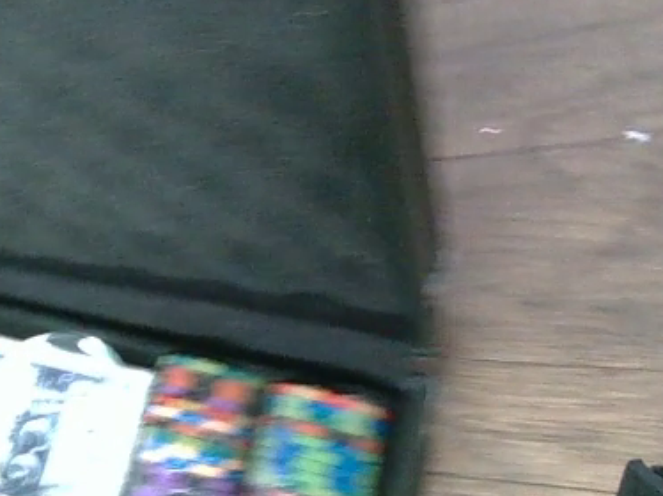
- What's the distance to the surface at (319,339) from the camera position?
- roughly 22.5 cm
- Compute the norm of the vector from the surface at (295,433) to the surface at (110,181).
- roughly 9.7 cm
- Okay, the surface at (39,89) versus the surface at (520,66): which one's closer to the camera?
- the surface at (39,89)
- At what distance from the camera does the surface at (77,121) appear?
- roughly 19.5 cm
- what is distance of the surface at (295,433) to the camera
- roughly 20.9 cm
- Looking at this photo, what's the depth of the surface at (110,181)?
- roughly 21.5 cm
- Is the separation between the surface at (312,80) and the camera under 8 cm?
- no
